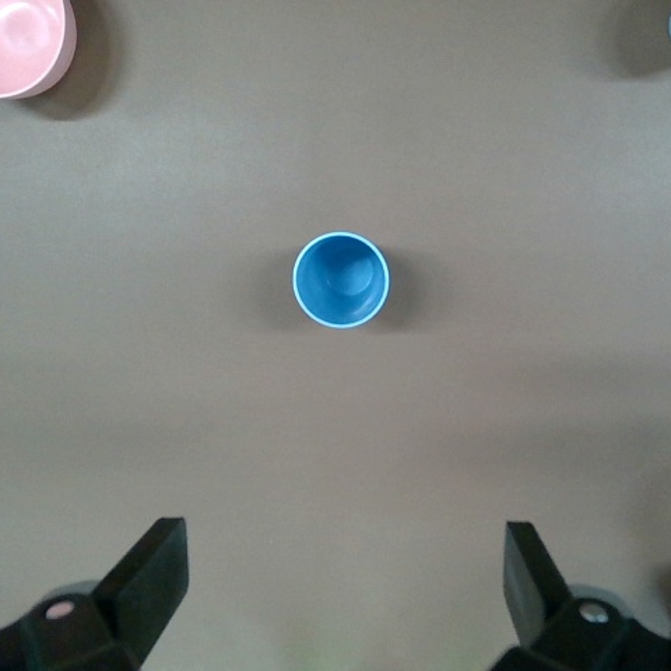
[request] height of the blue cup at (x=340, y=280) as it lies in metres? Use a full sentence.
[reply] As it sits, the blue cup at (x=340, y=280) is 0.082 m tall.
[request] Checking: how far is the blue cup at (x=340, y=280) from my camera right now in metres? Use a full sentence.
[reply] In camera coordinates, the blue cup at (x=340, y=280) has a depth of 0.546 m.
